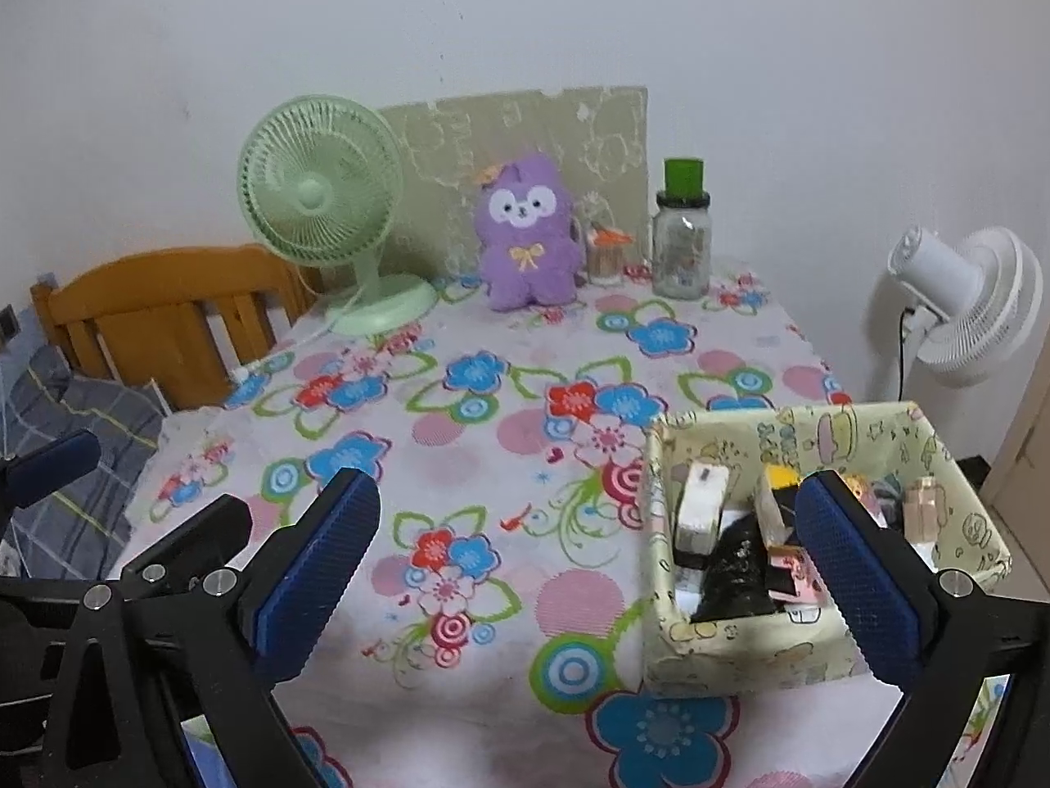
Q: how far between the patterned fabric box located at (754, 653) and the green desk fan located at (315, 202)
(A) 314 mm
(B) 579 mm
(C) 1068 mm
(D) 170 mm
A: B
Q: Which is farther from the spot the photo was taken from, the flowered tablecloth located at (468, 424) or the purple plush toy?
(A) the purple plush toy
(B) the flowered tablecloth
A: A
Q: Tell me the width of the purple plush toy in the real world.
(A) 130 mm
(B) 678 mm
(C) 391 mm
(D) 225 mm
A: A
Q: What is the direct line distance between the white fan located at (962, 302) and the purple plush toy located at (525, 236)?
(A) 687 mm
(B) 386 mm
(C) 1225 mm
A: A
